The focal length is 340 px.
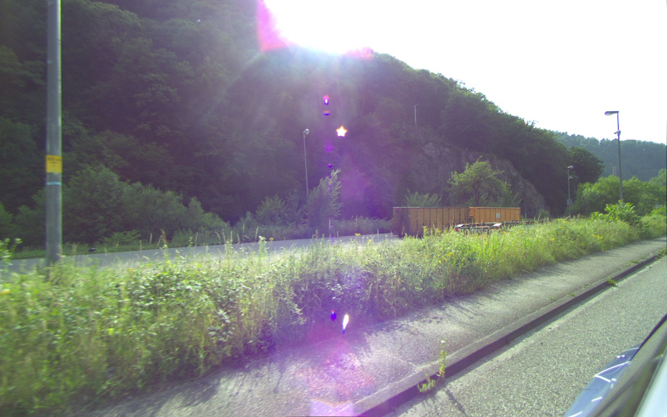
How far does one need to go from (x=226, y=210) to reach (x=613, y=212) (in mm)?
64734

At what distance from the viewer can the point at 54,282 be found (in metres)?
10.4

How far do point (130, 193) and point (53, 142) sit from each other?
182 ft

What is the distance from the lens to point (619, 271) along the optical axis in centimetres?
754

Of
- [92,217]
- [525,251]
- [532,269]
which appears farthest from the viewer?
[92,217]

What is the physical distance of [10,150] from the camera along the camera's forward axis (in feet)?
170

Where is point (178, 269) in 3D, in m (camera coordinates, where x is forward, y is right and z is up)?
(12.05, -5.27, -2.20)

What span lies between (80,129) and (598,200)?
90.5 metres

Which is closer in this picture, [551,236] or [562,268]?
[562,268]

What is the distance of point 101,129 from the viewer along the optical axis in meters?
73.7

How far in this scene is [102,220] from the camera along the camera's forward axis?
30199 millimetres

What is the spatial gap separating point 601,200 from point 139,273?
7027cm

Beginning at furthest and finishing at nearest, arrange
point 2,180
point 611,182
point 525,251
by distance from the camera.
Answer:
point 611,182 → point 2,180 → point 525,251

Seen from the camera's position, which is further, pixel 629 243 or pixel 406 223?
pixel 406 223

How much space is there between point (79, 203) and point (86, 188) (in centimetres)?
121

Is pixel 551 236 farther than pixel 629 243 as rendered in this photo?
No

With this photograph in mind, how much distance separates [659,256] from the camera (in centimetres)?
1020

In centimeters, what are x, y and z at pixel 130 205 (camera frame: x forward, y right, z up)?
(2804, -1617, -11)

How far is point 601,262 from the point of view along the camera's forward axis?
8.62 metres

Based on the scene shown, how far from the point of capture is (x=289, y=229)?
28153 mm

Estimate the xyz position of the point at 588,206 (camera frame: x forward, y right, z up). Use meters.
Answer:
(60.05, 45.19, -0.30)

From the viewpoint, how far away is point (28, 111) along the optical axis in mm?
63629

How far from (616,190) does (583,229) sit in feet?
188
